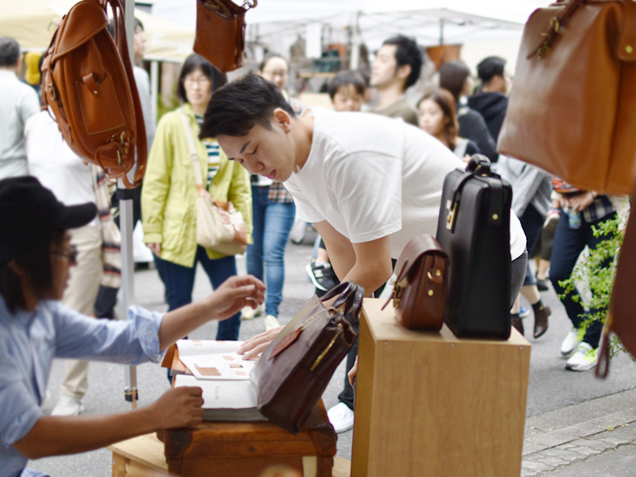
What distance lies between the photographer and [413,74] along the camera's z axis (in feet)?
15.6

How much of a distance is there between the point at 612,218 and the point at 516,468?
9.39 ft

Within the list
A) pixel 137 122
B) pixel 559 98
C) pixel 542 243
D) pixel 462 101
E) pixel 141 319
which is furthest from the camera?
pixel 462 101

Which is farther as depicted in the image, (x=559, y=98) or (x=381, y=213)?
(x=381, y=213)

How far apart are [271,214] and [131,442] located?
9.82ft

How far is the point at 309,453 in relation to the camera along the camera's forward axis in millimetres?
1717

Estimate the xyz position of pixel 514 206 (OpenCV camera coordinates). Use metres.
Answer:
(1.26, -0.21, 4.45)

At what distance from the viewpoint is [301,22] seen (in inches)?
360

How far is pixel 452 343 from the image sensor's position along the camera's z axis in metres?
1.66

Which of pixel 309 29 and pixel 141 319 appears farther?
pixel 309 29

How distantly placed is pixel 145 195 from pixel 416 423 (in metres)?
2.51

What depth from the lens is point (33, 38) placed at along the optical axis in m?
7.05

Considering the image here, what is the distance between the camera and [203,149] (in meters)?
3.83

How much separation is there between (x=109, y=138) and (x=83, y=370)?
174cm

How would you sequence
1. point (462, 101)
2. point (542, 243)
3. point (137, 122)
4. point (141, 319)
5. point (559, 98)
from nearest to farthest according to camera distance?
1. point (559, 98)
2. point (141, 319)
3. point (137, 122)
4. point (542, 243)
5. point (462, 101)

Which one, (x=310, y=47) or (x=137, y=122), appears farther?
(x=310, y=47)

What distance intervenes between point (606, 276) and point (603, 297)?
10cm

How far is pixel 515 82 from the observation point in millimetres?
1683

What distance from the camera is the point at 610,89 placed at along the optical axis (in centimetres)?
136

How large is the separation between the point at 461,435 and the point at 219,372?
69 cm

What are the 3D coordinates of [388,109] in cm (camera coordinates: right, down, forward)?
(48, -89, 477)

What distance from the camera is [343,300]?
1.75 metres

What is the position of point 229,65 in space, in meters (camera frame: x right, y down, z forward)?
(-0.33, -0.63, 2.55)
